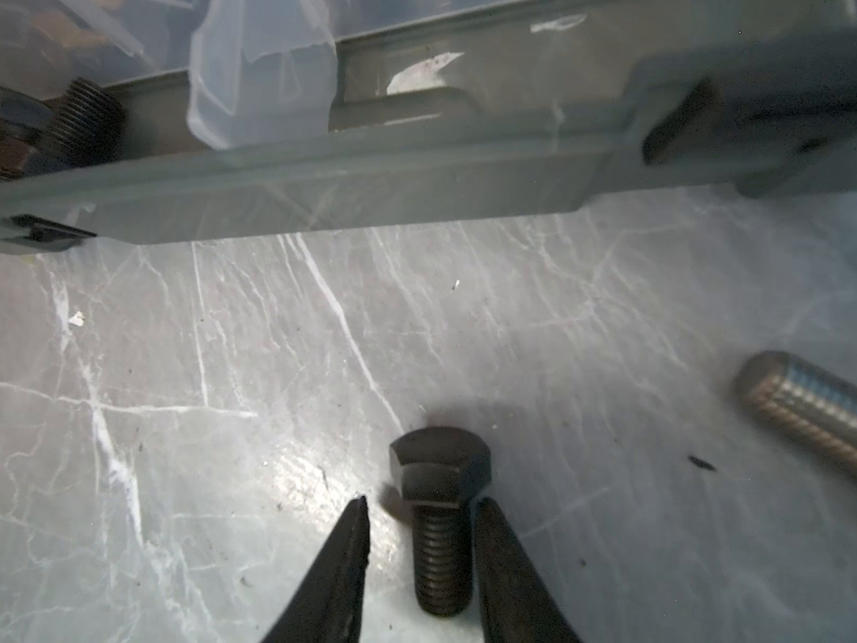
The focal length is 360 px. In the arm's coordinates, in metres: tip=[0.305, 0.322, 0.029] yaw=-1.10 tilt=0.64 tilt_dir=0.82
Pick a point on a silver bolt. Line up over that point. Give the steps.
Silver bolt: at (831, 429)
Where the gripper would land: (417, 517)
Gap right in the picture ~ 0.091 m
Gap up in the picture ~ 0.024 m
Picture right, in the arm's axes = (cos(yaw), sin(yaw)) = (cos(-1.10), sin(-1.10)) = (0.454, -0.891)
Picture up, in the arm's axes = (-sin(yaw), cos(yaw)) = (0.891, 0.454)
Move = gap right * picture right + gap up * picture up = 0.091 * (0.454, -0.891) + 0.024 * (0.891, 0.454) = (0.063, -0.070) m
Goal = tip + move = (0.305, 0.322) + (0.063, -0.070) = (0.368, 0.252) m
Length of the move = sqrt(0.063**2 + (-0.070)**2) = 0.094 m
Lined up before moving (within 0.02 m)? 0.094 >= 0.02, so no
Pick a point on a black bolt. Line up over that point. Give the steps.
Black bolt: at (438, 473)
Where the gripper would land: (417, 517)
Gap right in the picture ~ 0.008 m
Gap up in the picture ~ 0.014 m
Picture right, in the arm's axes = (cos(yaw), sin(yaw)) = (cos(-1.10), sin(-1.10)) = (0.454, -0.891)
Picture up, in the arm's axes = (-sin(yaw), cos(yaw)) = (0.891, 0.454)
Move = gap right * picture right + gap up * picture up = 0.008 * (0.454, -0.891) + 0.014 * (0.891, 0.454) = (0.016, -0.001) m
Goal = tip + move = (0.305, 0.322) + (0.016, -0.001) = (0.321, 0.321) m
Length of the move = sqrt(0.016**2 + (-0.001)**2) = 0.016 m
Lined up before moving (within 0.02 m)? 0.016 < 0.02, so yes
